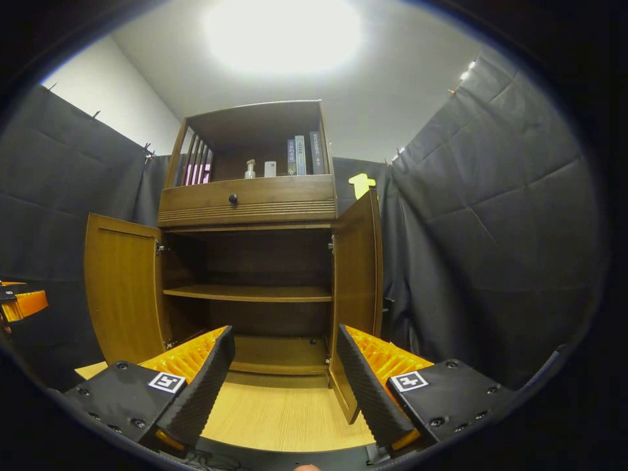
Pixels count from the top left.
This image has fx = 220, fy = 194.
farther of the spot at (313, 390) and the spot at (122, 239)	The spot at (313, 390).
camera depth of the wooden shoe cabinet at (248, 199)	58.1 centimetres.
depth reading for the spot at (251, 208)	57.5 centimetres.
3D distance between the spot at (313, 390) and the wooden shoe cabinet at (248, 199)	73.7 centimetres.
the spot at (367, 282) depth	32.3 centimetres.
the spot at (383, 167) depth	164.5 centimetres.
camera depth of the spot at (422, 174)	113.1 centimetres.
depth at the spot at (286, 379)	59.9 centimetres.
